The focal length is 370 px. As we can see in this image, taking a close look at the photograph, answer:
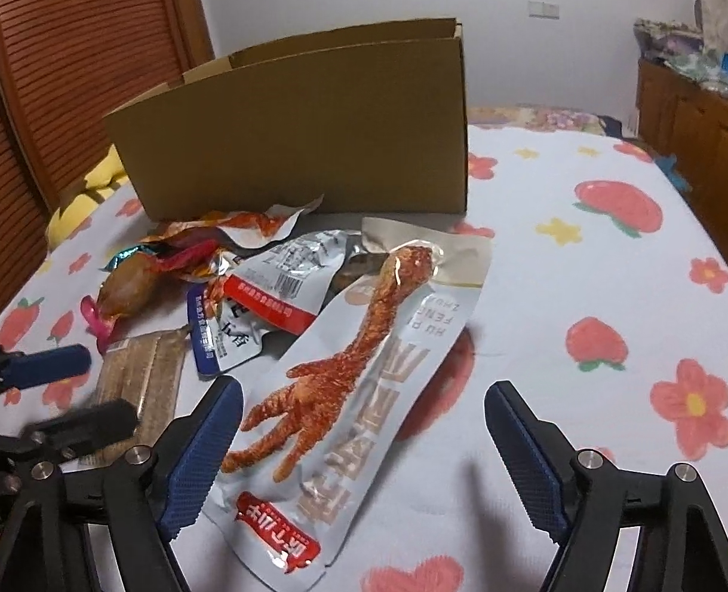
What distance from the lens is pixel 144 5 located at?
2.454 ft

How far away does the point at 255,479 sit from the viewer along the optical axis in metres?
0.13

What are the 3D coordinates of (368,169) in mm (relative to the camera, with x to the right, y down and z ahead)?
(3, -85, 238)

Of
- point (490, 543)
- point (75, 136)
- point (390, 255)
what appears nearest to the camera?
point (490, 543)

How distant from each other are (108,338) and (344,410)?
0.17m

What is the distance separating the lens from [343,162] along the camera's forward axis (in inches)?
9.34

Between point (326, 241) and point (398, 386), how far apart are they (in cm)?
8.8

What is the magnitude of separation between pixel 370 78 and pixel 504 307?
0.493ft

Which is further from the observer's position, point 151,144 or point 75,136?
point 75,136

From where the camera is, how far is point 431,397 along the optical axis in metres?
0.16

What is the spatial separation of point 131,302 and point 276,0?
7.162ft

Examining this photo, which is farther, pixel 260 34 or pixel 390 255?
pixel 260 34

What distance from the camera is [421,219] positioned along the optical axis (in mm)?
251

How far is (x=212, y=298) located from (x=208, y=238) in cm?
5.4

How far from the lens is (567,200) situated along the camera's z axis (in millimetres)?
244

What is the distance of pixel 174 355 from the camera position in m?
0.19

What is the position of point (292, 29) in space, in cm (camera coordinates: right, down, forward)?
(-41.3, -153.1, 168.9)

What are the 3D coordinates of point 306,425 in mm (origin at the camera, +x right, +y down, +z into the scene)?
(-22, 50, 134)

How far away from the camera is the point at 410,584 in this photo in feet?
0.33

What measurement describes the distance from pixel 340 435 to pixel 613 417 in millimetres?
119

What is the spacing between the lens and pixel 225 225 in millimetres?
246

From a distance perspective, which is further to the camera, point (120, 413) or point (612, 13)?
point (612, 13)

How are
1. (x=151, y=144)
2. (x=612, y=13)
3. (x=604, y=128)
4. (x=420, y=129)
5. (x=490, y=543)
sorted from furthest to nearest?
(x=612, y=13) > (x=604, y=128) > (x=151, y=144) > (x=420, y=129) > (x=490, y=543)
